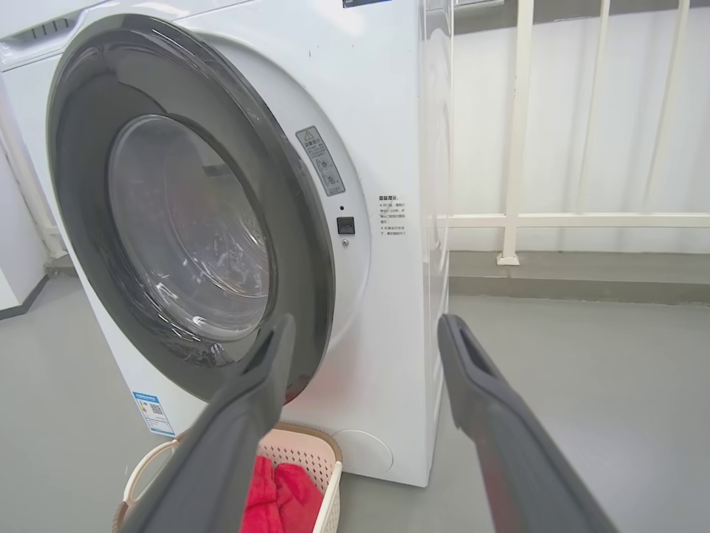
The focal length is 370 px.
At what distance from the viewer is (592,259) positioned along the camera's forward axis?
1.28m

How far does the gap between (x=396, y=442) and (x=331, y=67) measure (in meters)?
0.52

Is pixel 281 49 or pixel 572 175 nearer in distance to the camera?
pixel 281 49

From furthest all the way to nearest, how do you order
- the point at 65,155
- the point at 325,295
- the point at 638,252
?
the point at 638,252, the point at 65,155, the point at 325,295

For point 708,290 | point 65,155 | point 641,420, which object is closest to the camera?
point 65,155

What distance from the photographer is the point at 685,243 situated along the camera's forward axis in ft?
4.03

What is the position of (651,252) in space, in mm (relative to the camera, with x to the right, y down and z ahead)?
(1052, -52, 1272)

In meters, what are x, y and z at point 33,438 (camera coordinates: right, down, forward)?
(-0.787, 0.418, 0.831)

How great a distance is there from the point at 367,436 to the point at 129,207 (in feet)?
1.70

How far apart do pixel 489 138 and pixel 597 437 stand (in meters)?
0.97

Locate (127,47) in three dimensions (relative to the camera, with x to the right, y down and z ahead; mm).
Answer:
(-238, -229, 390)

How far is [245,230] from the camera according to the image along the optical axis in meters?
0.54

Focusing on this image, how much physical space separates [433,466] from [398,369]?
28.1 centimetres

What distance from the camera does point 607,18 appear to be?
1.08 meters

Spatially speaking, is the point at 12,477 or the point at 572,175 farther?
the point at 572,175

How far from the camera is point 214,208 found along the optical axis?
0.55 m

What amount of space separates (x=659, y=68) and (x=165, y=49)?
4.483 ft

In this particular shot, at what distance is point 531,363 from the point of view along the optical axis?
90.7cm

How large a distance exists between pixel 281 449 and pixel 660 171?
4.569 ft

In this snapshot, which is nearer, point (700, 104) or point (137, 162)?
point (137, 162)

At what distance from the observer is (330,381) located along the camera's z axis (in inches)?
21.51

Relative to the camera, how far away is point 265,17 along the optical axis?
0.39m

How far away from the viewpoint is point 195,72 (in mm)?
369
